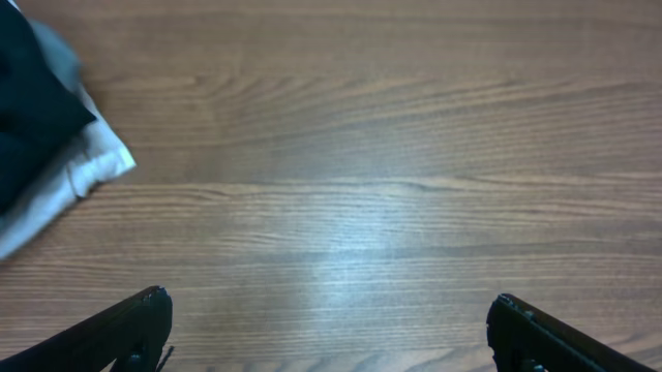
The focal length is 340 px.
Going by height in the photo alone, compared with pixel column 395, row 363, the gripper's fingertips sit higher.
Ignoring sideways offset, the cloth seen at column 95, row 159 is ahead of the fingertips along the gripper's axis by 20.4 cm.
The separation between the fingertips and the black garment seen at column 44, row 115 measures 25.4 cm.
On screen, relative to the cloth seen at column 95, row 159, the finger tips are lower.
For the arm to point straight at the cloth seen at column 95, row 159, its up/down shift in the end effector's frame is 3.6 cm down.
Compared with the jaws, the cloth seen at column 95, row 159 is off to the left.
